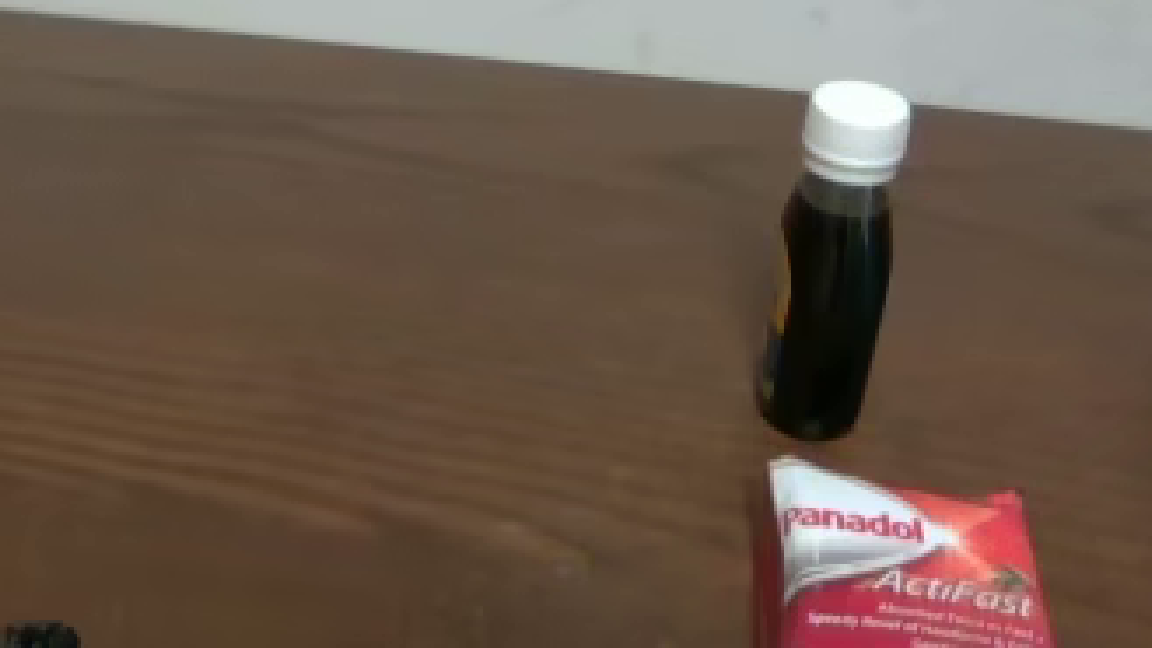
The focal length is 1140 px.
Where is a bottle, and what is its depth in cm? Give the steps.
Location: (831, 288)
Edges: (784, 253), (887, 268)
Apparent size = √((887 − 784)² + (268 − 253)²) = 104 px
Physical size ≈ 3.1 cm
Distance = focal length × physical size ÷ apparent size = 1140 × 3.1 ÷ 104 = 34.0 cm
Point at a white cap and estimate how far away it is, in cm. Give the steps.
Location: (856, 113)
Edges: (808, 123), (904, 142)
Apparent size = √((904 − 808)² + (142 − 123)²) = 98 px
Physical size ≈ 2.7 cm
Distance = focal length × physical size ÷ apparent size = 1140 × 2.7 ÷ 98 = 31.4 cm
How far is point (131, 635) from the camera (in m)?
0.294
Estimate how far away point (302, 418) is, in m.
0.369
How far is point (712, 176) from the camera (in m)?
0.521
